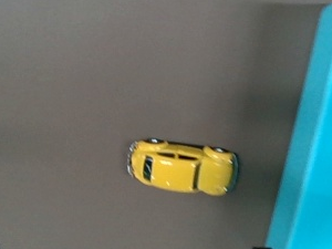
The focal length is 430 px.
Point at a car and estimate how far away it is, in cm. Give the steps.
Location: (182, 167)
Edge pixels: (127, 160), (237, 175)
Size in pixels = sqrt((237 - 127)**2 + (175 - 160)**2) = 111 px
Real size ~ 11.5 cm
Depth = focal length * real size / size in pixels = 430 * 11.5 / 111 = 44.5 cm
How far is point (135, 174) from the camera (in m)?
0.449
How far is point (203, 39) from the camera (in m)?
0.430
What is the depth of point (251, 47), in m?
0.427
